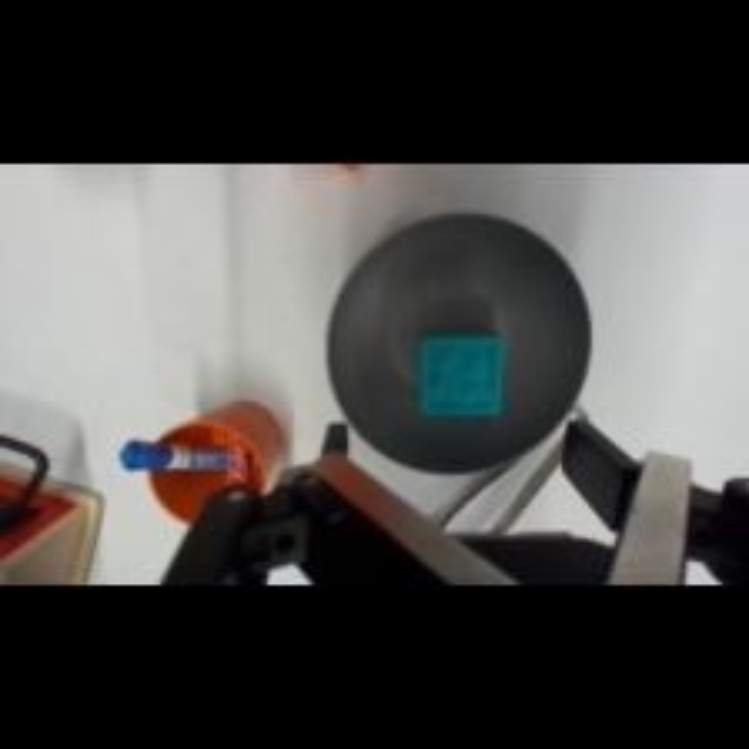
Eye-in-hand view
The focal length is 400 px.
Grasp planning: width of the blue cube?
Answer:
55 millimetres
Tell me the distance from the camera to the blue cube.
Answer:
279 millimetres
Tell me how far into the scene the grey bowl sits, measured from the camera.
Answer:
301 millimetres
